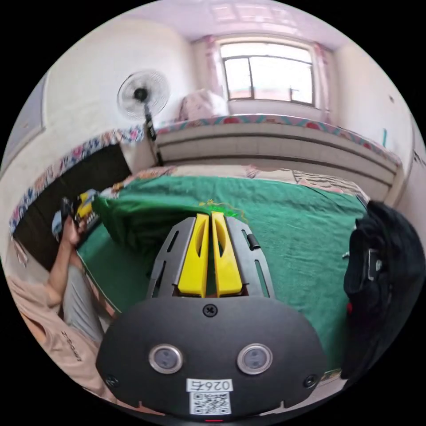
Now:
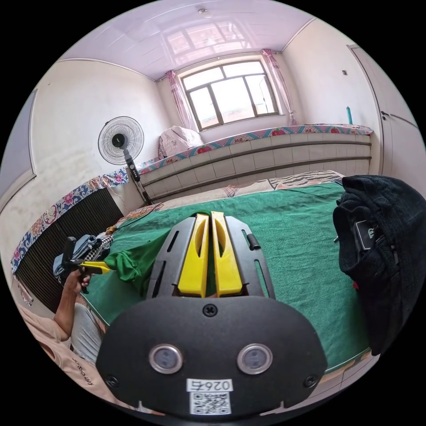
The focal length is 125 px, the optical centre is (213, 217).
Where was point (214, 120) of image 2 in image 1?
[246, 93]
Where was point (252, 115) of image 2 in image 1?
[287, 99]
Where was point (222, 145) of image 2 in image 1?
[252, 121]
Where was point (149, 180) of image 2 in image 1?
[166, 141]
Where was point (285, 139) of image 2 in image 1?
[318, 134]
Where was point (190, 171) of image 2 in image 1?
[211, 140]
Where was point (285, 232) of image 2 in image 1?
[301, 233]
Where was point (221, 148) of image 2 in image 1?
[249, 123]
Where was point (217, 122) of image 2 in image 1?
[248, 96]
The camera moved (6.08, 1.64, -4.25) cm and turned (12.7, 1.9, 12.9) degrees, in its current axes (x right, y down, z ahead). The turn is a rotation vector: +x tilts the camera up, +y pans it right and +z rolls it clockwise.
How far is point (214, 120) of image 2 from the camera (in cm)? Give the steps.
Same point in image 1: (246, 93)
Lens distortion: too large to triangulate
Depth: about 348.7 cm
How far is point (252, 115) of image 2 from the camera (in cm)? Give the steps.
Same point in image 1: (287, 99)
Lens distortion: too large to triangulate
Depth: about 312.6 cm
